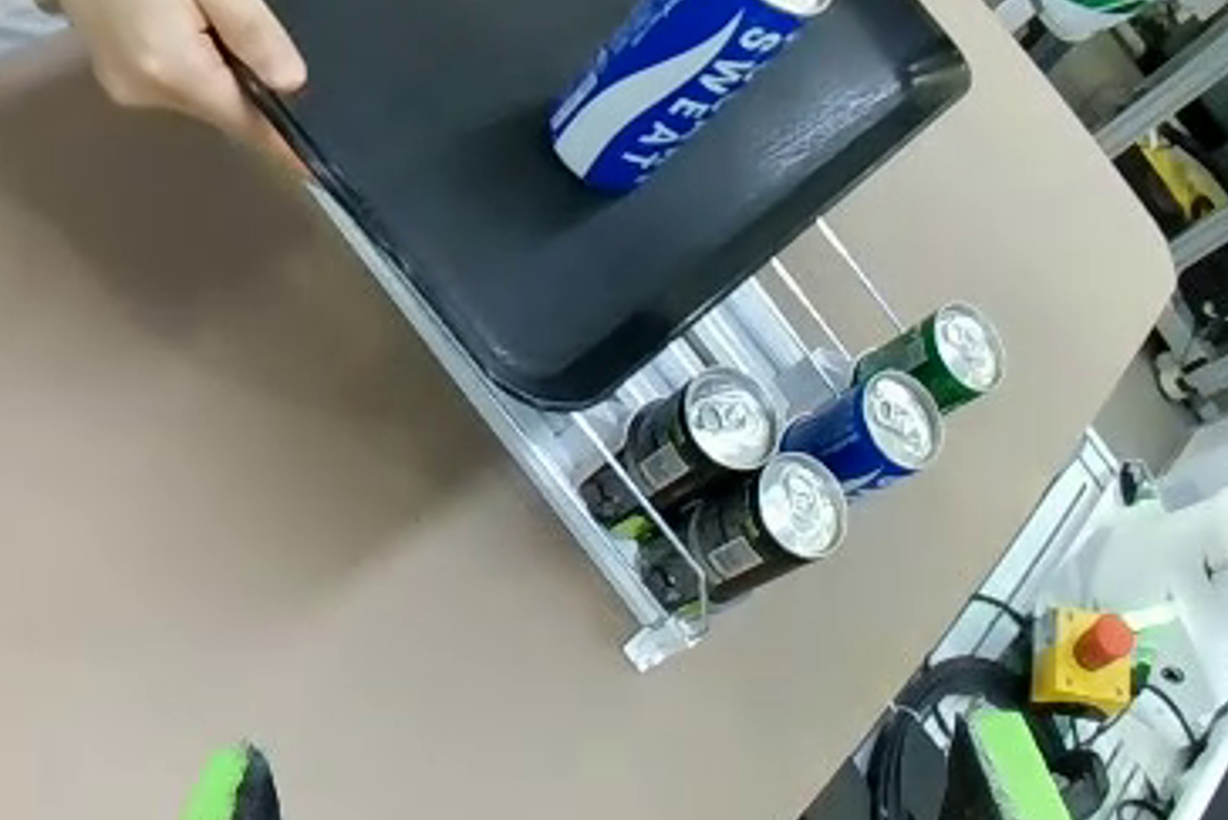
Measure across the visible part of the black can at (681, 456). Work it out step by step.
True span ≈ 4.9 cm
Edges: (655, 404), (701, 494)
Apparent span = sqrt((701 - 655)^2 + (494 - 404)^2) = 101 px
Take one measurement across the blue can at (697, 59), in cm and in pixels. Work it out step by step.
True span ≈ 5.4 cm
Edges: (641, 3), (732, 94)
Apparent span = sqrt((732 - 641)^2 + (94 - 3)^2) = 129 px
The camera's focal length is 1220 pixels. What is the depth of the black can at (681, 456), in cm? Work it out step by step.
Depth = focal length * true span / apparent span = 1220 * 4.9 / 101 = 59.2 cm
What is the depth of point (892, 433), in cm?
57.7
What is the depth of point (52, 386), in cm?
55.8
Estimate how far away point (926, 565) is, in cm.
74.6
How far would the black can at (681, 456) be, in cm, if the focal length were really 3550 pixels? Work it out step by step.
Depth = focal length * true span / apparent span = 3550 * 4.9 / 101 = 172.2 cm
